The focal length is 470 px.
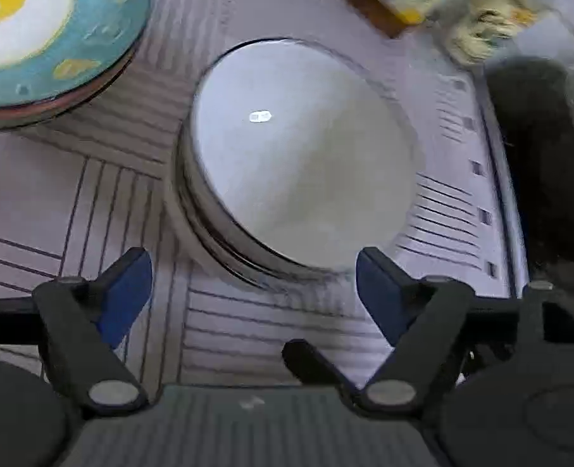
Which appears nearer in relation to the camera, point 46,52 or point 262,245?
point 262,245

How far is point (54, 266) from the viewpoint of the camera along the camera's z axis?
0.733ft

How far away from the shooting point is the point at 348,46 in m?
0.421

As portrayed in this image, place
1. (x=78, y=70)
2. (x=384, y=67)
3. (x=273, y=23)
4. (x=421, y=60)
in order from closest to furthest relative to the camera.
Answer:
(x=78, y=70) < (x=273, y=23) < (x=384, y=67) < (x=421, y=60)

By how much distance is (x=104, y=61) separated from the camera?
0.218 meters

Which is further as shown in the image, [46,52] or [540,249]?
[540,249]

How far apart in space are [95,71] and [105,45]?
0.091 ft

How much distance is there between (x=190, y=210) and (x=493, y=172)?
42.1cm

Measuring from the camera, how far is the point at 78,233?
0.236 meters

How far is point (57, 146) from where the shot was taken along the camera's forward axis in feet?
0.788

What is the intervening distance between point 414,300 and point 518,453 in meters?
0.060

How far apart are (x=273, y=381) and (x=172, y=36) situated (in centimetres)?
24.2

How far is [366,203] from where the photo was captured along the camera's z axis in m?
0.224

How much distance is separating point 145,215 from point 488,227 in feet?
1.167

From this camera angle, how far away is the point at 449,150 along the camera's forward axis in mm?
464

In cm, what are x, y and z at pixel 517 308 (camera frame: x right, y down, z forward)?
(4.9, 1.8, 9.1)

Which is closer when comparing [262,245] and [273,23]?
[262,245]

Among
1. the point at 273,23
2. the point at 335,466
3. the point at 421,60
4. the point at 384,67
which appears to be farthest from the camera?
the point at 421,60

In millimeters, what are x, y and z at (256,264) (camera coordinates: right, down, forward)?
(-13, 13, 202)

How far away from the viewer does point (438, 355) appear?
7.7cm

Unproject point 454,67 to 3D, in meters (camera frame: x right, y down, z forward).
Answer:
(0.200, -0.186, 0.503)

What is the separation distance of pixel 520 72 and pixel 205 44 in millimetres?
532

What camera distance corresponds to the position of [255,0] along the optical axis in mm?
367
